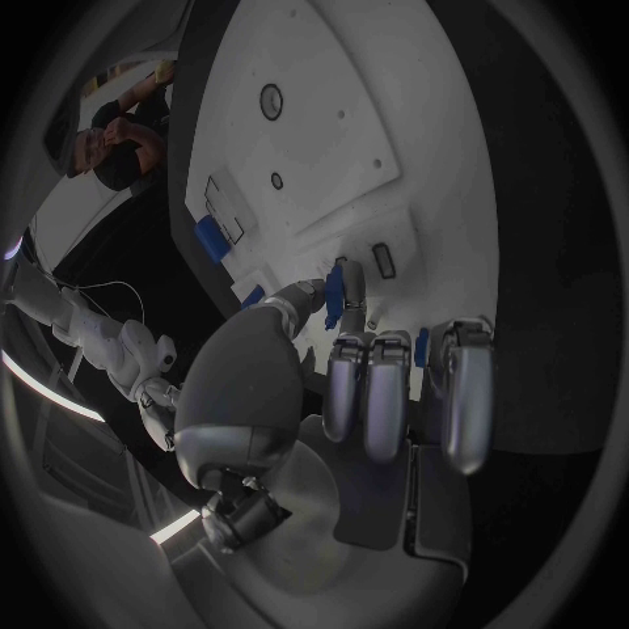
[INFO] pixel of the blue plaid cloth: not visible
[INFO] pixel x=457, y=173 depth (inches): 2.4
